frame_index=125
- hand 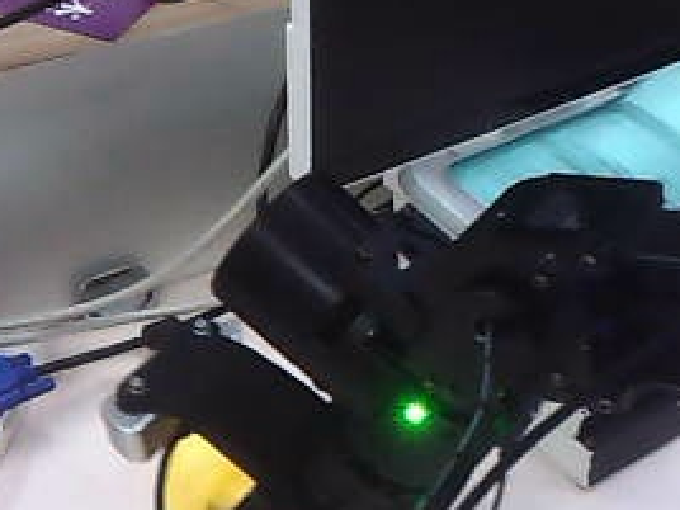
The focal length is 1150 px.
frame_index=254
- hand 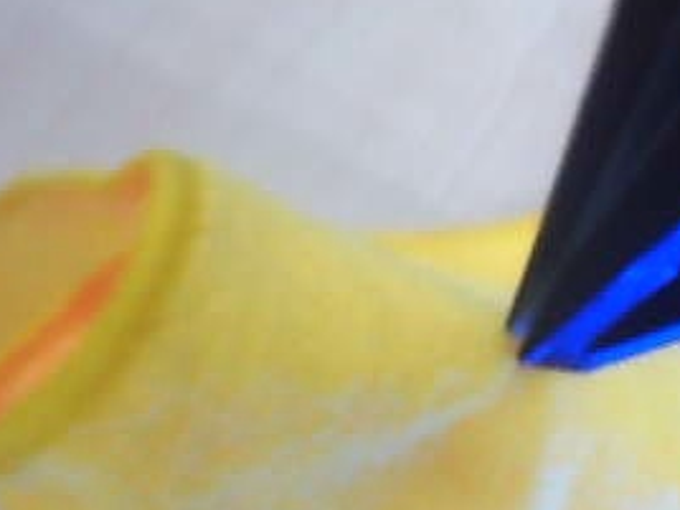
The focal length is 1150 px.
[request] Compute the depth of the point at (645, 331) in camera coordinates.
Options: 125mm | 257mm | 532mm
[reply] 125mm
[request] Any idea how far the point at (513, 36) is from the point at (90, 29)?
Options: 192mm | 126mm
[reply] 126mm
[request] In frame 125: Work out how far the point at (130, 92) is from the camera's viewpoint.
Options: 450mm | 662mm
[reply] 662mm
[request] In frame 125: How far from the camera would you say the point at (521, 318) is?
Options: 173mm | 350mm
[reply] 350mm
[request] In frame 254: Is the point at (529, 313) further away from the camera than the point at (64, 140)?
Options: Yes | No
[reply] No
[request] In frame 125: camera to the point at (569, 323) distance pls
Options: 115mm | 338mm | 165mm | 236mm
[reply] 338mm
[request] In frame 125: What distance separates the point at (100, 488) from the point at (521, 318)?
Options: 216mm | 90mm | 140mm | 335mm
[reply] 335mm
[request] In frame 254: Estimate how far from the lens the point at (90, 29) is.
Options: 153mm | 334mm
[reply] 334mm
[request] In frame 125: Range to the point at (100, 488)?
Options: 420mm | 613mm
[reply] 613mm
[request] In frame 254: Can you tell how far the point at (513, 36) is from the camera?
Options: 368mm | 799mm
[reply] 368mm
